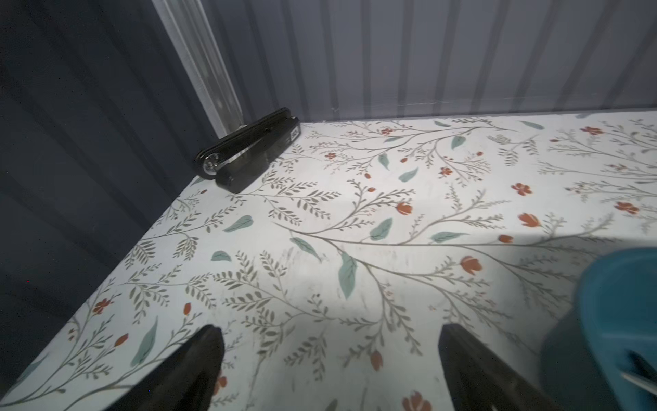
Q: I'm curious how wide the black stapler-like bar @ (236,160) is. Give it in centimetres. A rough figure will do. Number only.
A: 7
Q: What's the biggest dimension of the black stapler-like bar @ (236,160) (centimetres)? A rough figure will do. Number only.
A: 14
